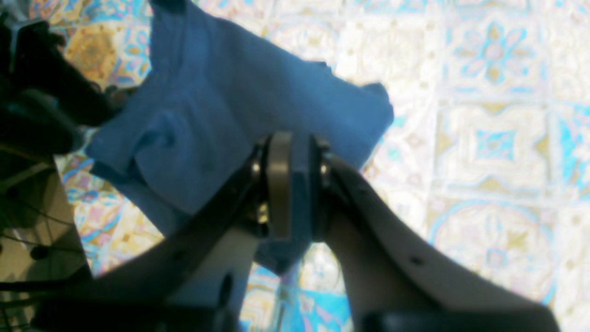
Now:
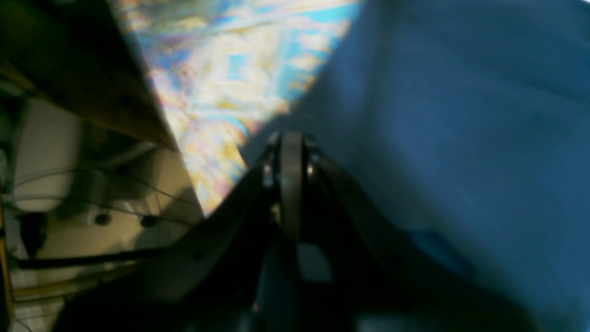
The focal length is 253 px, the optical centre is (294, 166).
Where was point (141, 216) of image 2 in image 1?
[30, 246]
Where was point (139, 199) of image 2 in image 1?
[29, 227]
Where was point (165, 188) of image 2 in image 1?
[59, 215]
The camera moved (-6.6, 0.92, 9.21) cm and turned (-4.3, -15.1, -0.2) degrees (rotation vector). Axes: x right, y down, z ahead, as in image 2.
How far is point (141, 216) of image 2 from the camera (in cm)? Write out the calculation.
Same point in image 1: (30, 246)
Lens distortion: too large to triangulate
Depth ≈ 130.8 cm
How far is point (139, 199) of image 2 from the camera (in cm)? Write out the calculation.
Same point in image 1: (29, 227)
Lens distortion: small
With the camera's turn undone = (29, 227) rotated by (4.3, 15.1, 0.2) degrees = (143, 197)
Disparity in x = 143 - 139 = 4 px, too small to triangulate
Depth ≈ 133.4 cm
